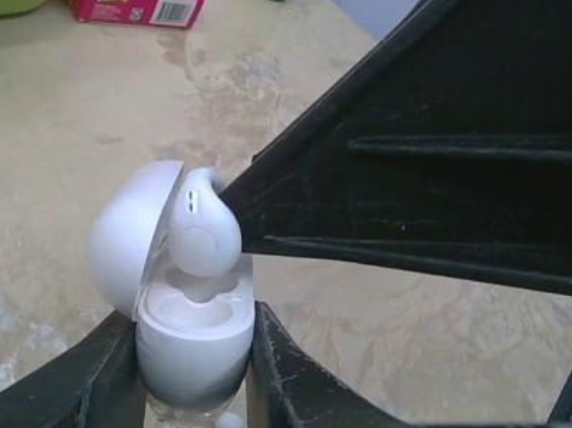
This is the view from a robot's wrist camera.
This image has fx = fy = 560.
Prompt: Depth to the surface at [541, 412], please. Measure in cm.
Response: Roughly 38.7 cm

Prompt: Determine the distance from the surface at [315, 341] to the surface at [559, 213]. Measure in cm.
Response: Roughly 23.2 cm

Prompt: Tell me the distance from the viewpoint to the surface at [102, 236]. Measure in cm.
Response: Roughly 10.3 cm

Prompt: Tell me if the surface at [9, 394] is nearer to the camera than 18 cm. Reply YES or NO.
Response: YES

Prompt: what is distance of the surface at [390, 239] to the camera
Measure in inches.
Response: Roughly 4.7 in

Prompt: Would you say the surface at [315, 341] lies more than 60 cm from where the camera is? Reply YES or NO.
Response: NO

